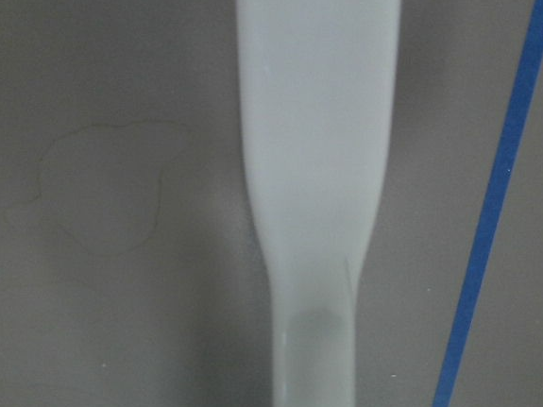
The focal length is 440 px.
how far is pixel (502, 151) from pixel (496, 36) in real life
5.4 centimeters

What's the distance to pixel (69, 55) from the camera position?
19.6 centimeters

Camera-wise, pixel (392, 371) or pixel (502, 151), which is closer?
Pixel (502, 151)

